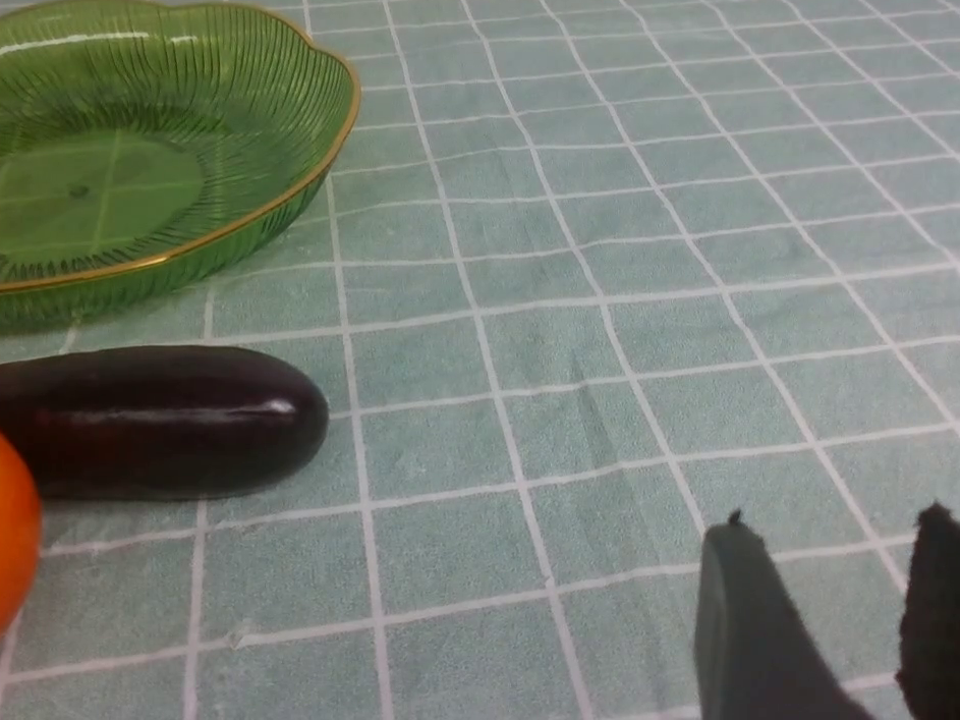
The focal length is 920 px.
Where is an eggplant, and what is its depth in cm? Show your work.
Position in the image: (142, 420)
Endpoints: (92, 351), (92, 500)
Apparent size = 500 − 351 = 149 px
Physical size ≈ 4.4 cm
Distance from the camera = focal length × physical size / apparent size = 920 × 4.4 / 149 = 27.2 cm
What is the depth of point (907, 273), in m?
0.368
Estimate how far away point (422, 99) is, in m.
0.481
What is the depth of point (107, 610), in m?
0.253
